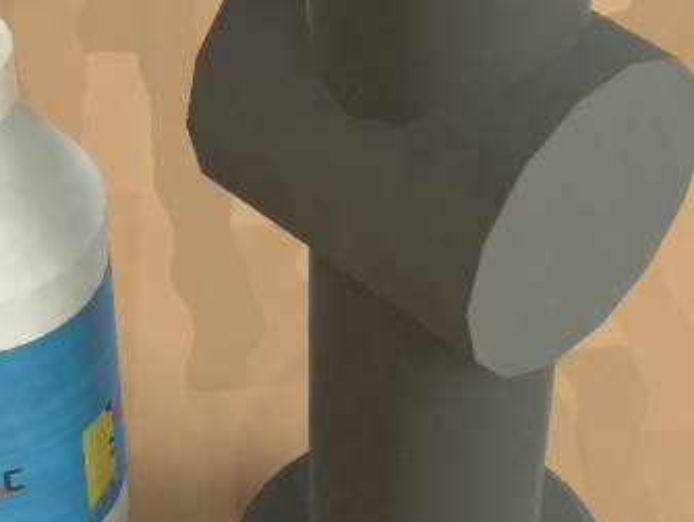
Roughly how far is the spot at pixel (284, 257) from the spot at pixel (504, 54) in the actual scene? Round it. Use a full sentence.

The vector from the spot at pixel (284, 257) to the spot at pixel (504, 54) has a length of 26 cm.

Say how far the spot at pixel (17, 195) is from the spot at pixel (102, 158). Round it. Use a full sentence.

The direct distance between the spot at pixel (17, 195) and the spot at pixel (102, 158) works out to 19 cm.

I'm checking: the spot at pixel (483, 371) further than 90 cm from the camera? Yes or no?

no

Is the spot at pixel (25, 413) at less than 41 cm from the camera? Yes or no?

no

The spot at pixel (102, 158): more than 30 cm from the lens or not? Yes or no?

yes

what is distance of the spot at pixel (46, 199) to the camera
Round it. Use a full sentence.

The image puts the spot at pixel (46, 199) at a depth of 50 cm.

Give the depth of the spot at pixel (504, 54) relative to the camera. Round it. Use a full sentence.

Seen from the camera, the spot at pixel (504, 54) lies at a depth of 40 cm.

